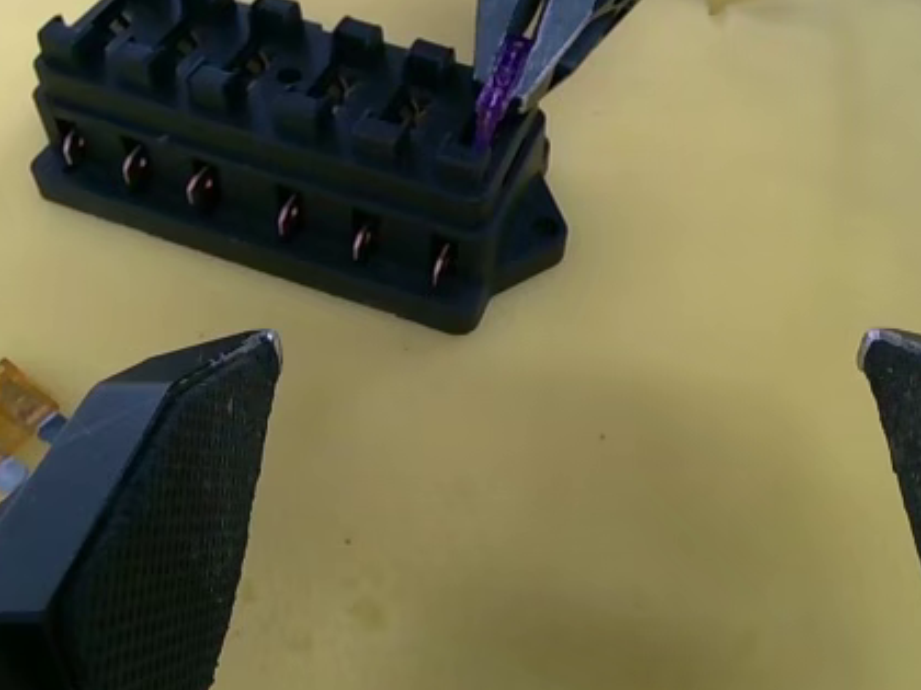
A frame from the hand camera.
Q1. Along whichever side is longest, how long is the black fuse box (cm)?
A1. 10.9

Q2. For the black fuse box, is its width over 9.9 centimetres?
A2. No.

Q3. What depth does the camera see the purple fuse at (cm)?
A3. 15.3

